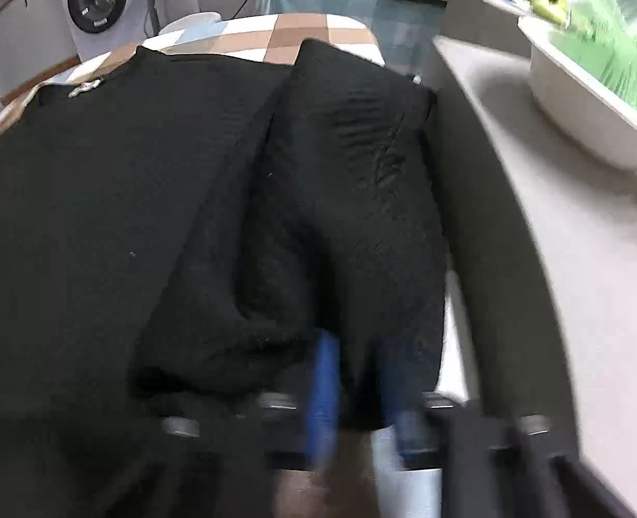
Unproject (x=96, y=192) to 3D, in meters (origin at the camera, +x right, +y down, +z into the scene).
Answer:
(-0.148, -0.043, 0.168)

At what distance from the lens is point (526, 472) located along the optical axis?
0.148ft

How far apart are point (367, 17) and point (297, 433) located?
3.378 feet

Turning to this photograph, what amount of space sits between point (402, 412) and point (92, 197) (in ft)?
0.689

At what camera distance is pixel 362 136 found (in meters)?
0.156

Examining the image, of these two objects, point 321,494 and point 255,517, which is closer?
point 255,517

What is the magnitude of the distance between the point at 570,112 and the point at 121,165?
11.12 inches

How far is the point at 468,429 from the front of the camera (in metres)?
0.062

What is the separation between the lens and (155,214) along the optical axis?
161mm

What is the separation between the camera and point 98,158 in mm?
183

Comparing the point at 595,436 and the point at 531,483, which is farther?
the point at 595,436

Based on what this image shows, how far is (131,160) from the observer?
0.594 ft

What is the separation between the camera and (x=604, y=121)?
10.2 centimetres

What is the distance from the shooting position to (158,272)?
14.4 cm

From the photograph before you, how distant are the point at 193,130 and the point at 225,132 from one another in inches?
1.01

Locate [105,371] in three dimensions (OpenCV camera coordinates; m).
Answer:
(-0.102, 0.051, 0.117)

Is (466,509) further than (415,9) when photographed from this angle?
No
